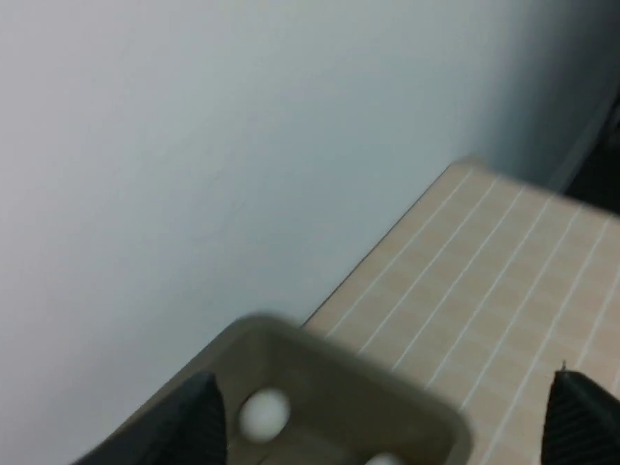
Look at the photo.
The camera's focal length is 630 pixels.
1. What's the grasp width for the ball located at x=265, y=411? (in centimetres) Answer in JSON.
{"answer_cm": 4.0}
